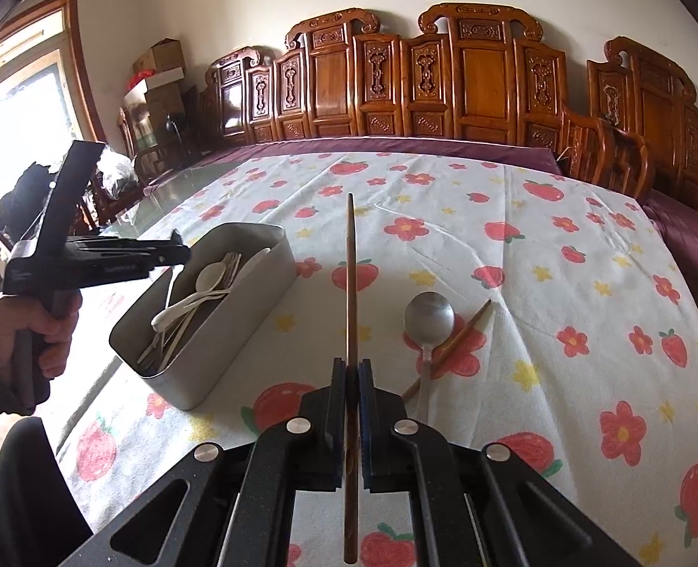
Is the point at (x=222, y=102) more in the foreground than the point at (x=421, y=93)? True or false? false
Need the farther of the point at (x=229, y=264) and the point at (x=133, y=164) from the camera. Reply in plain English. Between the point at (x=229, y=264) and the point at (x=133, y=164), the more distant from the lens is the point at (x=133, y=164).
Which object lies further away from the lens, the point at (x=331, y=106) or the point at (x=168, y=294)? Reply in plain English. Between the point at (x=168, y=294) and the point at (x=331, y=106), the one that lies farther from the camera is the point at (x=331, y=106).
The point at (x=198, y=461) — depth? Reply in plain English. The point at (x=198, y=461) appears at a camera distance of 2.3 inches.
